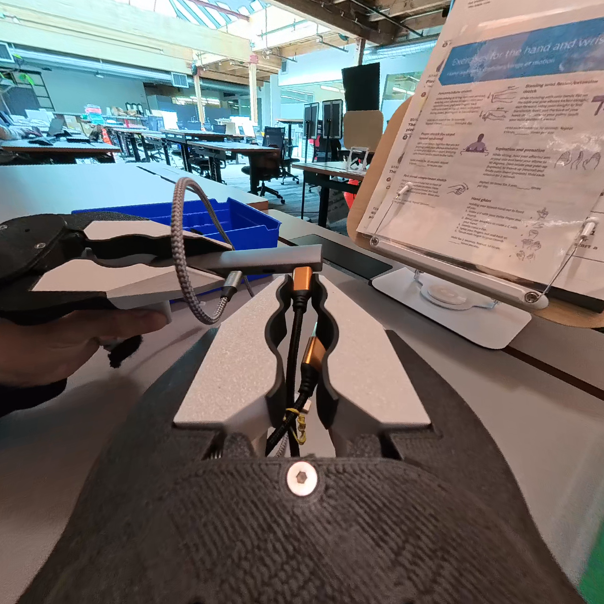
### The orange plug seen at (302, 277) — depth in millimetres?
140

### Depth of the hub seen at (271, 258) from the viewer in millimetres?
157

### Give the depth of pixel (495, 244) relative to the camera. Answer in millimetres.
294

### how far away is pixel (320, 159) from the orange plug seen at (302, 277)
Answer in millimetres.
4608

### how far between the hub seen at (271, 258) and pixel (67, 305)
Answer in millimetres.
114

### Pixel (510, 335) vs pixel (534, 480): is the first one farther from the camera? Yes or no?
yes

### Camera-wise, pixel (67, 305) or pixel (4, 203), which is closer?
pixel (67, 305)

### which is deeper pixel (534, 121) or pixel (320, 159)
pixel (320, 159)

